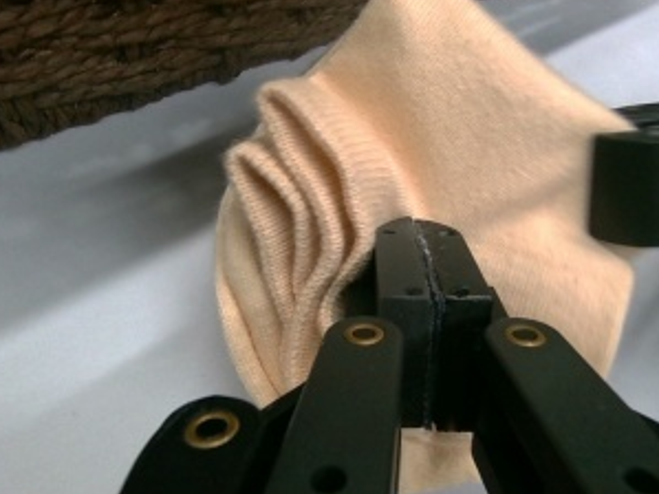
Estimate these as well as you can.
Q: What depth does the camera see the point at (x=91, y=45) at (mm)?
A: It's about 107 mm away.
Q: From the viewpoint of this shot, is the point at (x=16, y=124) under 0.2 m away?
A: yep
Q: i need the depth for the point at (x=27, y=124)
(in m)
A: Estimated at 0.111 m.
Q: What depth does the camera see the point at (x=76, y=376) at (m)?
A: The depth is 0.093 m.
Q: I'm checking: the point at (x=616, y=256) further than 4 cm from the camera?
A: yep
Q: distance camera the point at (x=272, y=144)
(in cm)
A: The camera is 9.1 cm from the point at (x=272, y=144).
